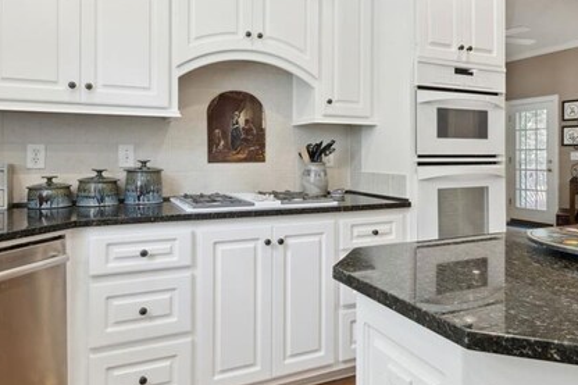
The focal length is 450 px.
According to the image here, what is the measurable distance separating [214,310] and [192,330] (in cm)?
12

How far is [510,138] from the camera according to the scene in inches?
269

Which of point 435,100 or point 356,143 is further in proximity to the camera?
point 356,143

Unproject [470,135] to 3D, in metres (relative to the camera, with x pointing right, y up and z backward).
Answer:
(1.03, 0.32, -2.48)

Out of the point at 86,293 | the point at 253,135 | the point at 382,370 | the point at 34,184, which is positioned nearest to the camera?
the point at 382,370

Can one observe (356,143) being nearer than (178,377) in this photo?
No

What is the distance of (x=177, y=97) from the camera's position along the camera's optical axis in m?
2.18

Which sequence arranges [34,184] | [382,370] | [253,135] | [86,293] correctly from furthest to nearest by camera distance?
[253,135] > [34,184] > [86,293] > [382,370]

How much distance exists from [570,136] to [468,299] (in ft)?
20.3

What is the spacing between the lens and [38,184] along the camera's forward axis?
7.29ft

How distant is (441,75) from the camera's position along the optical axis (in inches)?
93.1

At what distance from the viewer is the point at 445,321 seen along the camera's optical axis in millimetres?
736

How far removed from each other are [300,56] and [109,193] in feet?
3.88

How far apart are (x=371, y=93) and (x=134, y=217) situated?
1.48 metres

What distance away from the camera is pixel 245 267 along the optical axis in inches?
81.9

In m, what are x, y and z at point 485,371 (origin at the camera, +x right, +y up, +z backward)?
(0.32, -0.29, -0.74)

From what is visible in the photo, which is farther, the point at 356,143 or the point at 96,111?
the point at 356,143

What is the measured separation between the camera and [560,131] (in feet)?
19.8

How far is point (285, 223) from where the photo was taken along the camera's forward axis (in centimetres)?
213

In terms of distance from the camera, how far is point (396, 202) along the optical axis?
7.67 feet

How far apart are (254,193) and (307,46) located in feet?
2.86

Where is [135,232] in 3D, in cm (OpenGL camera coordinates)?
(-61, -16, -189)

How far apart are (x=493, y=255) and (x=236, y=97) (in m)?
1.81
